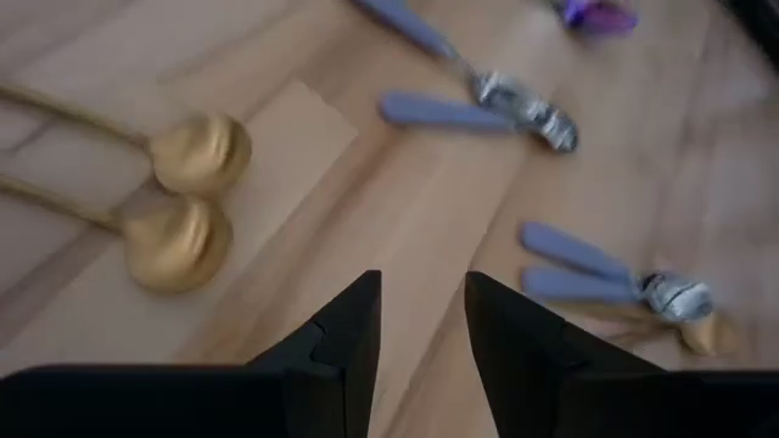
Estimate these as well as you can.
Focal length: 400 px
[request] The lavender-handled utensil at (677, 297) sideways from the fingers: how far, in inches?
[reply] right: 7.6 inches
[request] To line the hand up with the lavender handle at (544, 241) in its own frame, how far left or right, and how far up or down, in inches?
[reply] right: 3.3 inches, down: 1.6 inches
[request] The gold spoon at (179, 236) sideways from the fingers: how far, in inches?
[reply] left: 3.6 inches
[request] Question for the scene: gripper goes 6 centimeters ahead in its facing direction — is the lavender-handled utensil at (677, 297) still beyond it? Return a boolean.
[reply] true
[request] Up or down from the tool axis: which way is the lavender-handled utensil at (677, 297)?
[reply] down
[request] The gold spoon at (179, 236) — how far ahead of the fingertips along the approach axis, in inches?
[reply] around 1.7 inches
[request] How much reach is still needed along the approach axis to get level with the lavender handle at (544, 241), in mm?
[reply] around 132 millimeters
